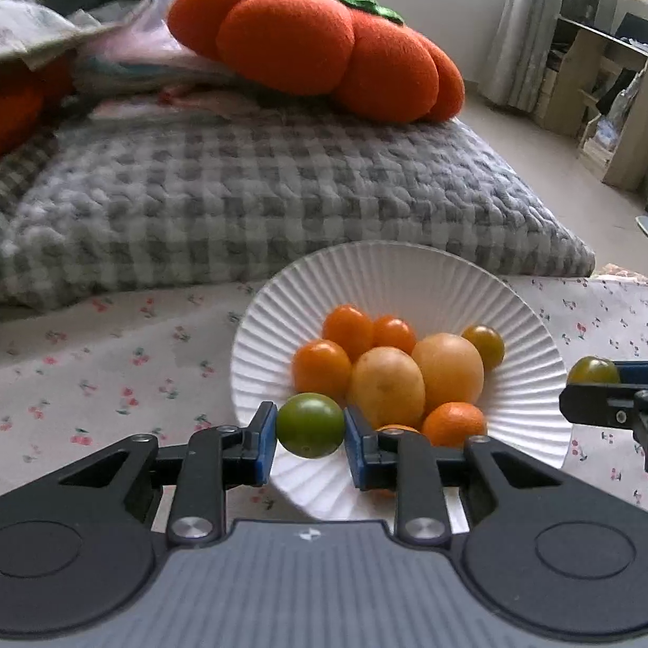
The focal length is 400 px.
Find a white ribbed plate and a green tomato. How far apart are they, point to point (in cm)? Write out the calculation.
White ribbed plate: pixel (427, 278), depth ≈ 28.2 cm
Green tomato: pixel (311, 425), depth ≈ 14.5 cm
Gap across the image ≈ 11.2 cm
Depth gap = 28.2 - 14.5 = 13.7 cm
Distance = √(gap across the image² + depth gap²) = √(11.2² + 13.7²) = 17.7 cm
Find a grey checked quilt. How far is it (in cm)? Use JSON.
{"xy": [242, 209], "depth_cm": 28.9}
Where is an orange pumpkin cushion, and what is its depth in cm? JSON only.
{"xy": [321, 40], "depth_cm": 28.6}
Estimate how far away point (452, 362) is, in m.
0.213
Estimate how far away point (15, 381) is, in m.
0.236
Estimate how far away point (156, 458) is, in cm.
8.9
